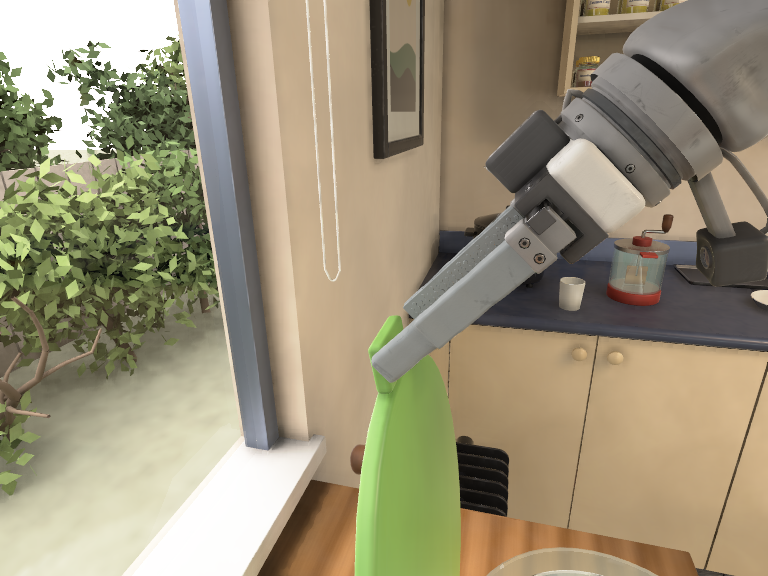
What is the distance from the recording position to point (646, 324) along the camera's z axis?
48.22 inches

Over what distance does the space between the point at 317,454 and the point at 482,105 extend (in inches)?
55.65

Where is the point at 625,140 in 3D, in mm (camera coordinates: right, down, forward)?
(101, -62, 194)

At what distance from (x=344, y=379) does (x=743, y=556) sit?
138.7 cm

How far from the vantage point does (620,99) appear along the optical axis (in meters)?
0.195

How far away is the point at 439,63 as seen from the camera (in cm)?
160.0

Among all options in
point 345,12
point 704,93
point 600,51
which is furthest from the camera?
point 600,51

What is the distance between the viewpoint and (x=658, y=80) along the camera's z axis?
0.184 meters

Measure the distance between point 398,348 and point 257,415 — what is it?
0.502 m

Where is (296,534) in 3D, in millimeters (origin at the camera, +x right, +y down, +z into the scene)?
(-119, 336, 631)

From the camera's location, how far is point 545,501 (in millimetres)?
1481

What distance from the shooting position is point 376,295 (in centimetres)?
103.3

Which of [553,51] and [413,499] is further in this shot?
[553,51]

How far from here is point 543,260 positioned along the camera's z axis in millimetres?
201

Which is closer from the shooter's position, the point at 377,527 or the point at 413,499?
the point at 377,527

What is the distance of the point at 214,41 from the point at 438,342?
0.456 m

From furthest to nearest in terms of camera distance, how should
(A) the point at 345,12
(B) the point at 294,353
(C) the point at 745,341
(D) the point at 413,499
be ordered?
(C) the point at 745,341, (A) the point at 345,12, (B) the point at 294,353, (D) the point at 413,499

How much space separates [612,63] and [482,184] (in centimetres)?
162.4

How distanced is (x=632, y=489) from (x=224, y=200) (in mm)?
1432

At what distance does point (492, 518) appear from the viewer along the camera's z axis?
650 millimetres

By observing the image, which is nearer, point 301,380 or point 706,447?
point 301,380

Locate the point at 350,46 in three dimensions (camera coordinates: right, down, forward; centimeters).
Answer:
(-5.5, -39.8, 76.3)

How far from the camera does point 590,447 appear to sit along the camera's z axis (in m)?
1.373
